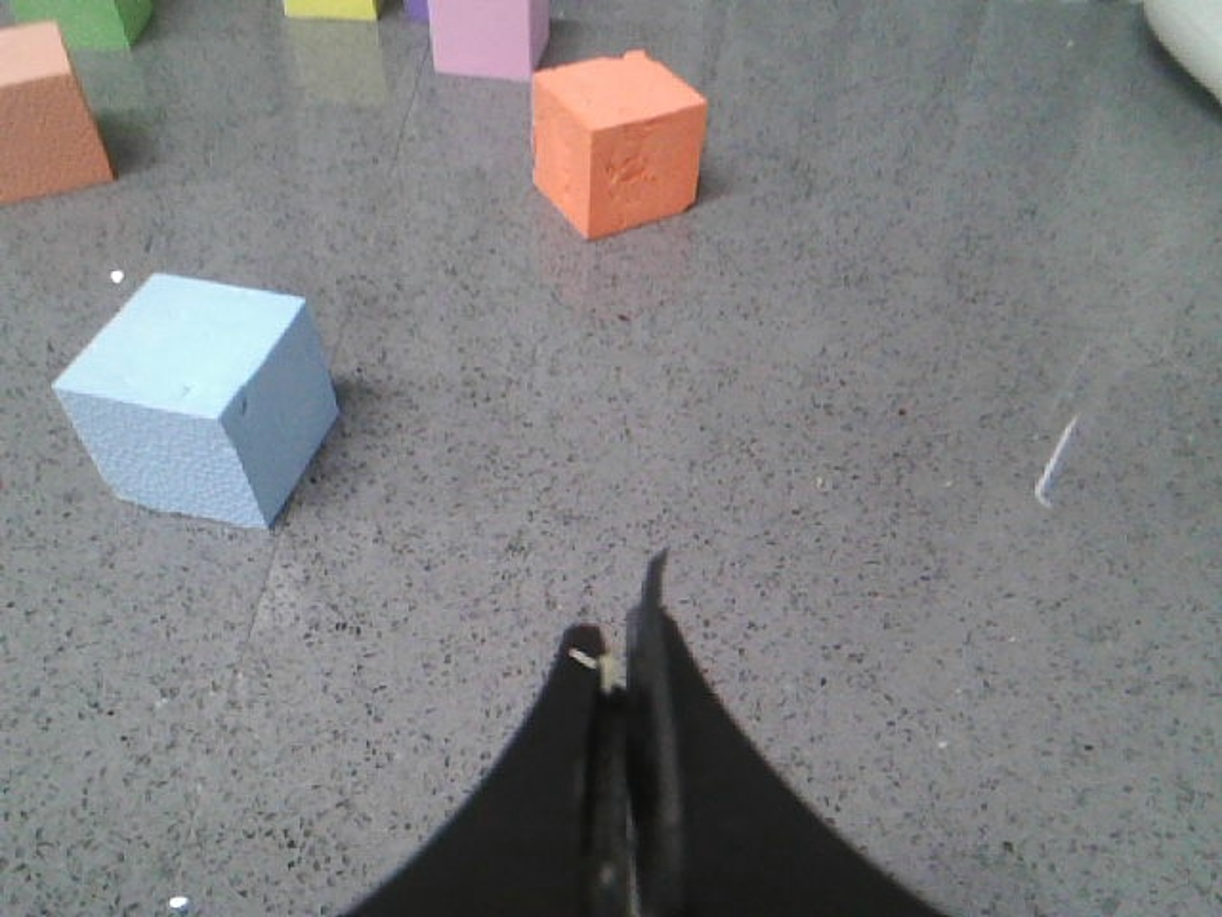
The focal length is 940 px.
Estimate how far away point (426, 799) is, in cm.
27.5
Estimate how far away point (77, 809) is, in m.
0.271
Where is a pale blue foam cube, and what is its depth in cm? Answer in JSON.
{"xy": [197, 400], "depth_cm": 30.1}
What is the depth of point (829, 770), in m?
0.283
